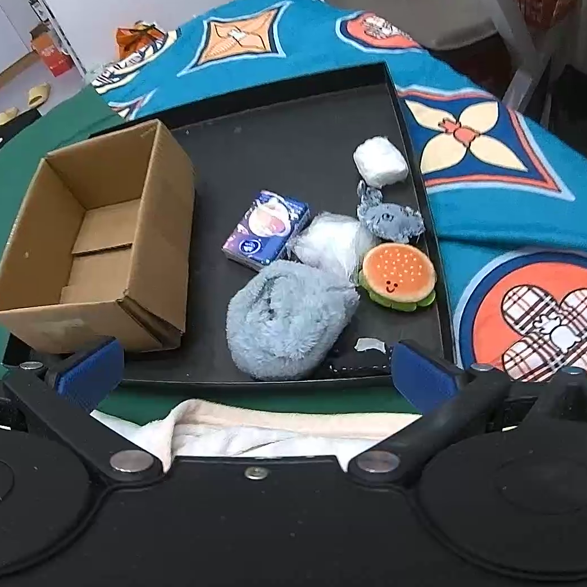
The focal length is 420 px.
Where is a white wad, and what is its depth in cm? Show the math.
Location: (380, 162)
Edge pixels: (368, 138), (391, 185)
Span in pixels = sqrt((391 - 368)**2 + (185 - 138)**2) = 52 px
Physical span ~ 4.9 cm
Distance from the camera = focal length * physical span / span in pixels = 420 * 4.9 / 52 = 39.6 cm
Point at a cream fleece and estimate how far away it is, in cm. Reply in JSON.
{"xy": [290, 426], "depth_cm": 27.5}
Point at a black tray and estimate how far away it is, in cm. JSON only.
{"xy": [290, 139], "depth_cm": 45.2}
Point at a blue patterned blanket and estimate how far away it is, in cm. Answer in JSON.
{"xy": [526, 218], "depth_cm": 31.5}
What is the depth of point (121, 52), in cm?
144.8
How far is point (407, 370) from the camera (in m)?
0.110
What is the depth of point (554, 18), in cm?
46.4
